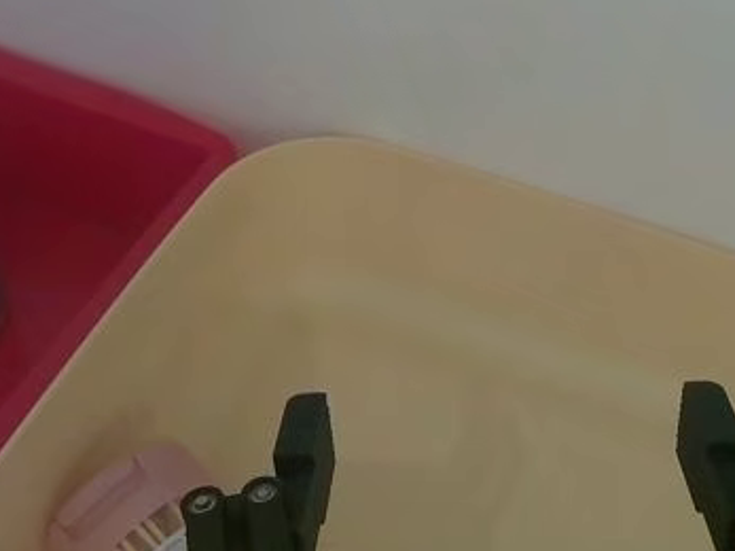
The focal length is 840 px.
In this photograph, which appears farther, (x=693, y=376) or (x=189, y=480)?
(x=693, y=376)

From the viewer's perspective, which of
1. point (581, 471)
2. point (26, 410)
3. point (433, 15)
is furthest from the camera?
point (581, 471)

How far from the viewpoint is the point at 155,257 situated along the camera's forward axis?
0.871 feet

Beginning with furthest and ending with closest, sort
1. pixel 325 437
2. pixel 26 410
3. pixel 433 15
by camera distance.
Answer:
1. pixel 433 15
2. pixel 26 410
3. pixel 325 437

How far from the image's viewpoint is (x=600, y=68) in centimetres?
26.2

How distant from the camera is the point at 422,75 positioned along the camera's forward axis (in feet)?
0.956

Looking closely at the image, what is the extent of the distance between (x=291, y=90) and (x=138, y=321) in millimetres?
107

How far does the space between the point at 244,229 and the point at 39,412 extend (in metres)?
0.110

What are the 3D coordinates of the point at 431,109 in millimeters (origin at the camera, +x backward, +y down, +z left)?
(-301, -61, -23)

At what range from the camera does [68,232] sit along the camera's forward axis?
0.354 meters

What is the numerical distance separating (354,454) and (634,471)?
0.109 m

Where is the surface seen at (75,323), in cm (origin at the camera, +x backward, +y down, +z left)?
(-25.7, 1.4, 8.5)

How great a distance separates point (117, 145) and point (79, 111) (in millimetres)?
18

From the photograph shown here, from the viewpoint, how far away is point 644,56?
252 mm

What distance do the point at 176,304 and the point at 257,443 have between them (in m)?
0.062

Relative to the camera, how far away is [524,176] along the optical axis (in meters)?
0.307

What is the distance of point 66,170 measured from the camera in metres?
0.342

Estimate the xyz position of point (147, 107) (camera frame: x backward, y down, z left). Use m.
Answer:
(-0.321, -0.064, 0.082)

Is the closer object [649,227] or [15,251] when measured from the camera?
[649,227]

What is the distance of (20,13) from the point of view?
0.333m

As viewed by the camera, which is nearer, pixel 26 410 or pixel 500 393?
pixel 26 410

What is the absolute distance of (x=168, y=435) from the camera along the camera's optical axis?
30.6 cm

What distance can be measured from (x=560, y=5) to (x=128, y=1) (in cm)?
16.1
